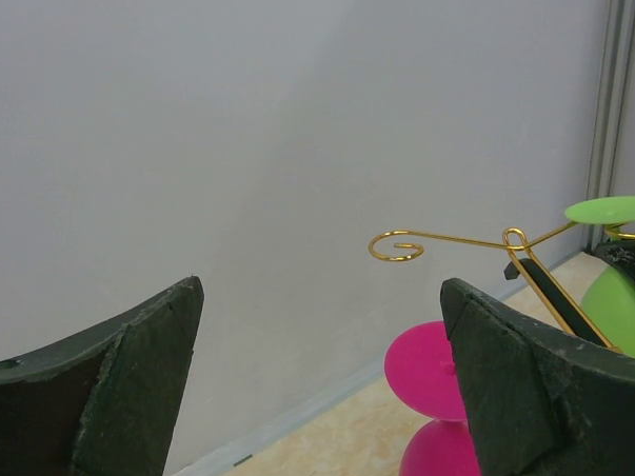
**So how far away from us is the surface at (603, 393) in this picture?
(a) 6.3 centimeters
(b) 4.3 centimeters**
a

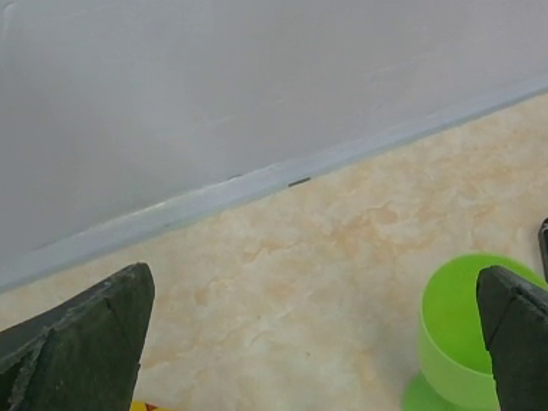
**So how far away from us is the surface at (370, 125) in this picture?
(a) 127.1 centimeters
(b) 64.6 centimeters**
b

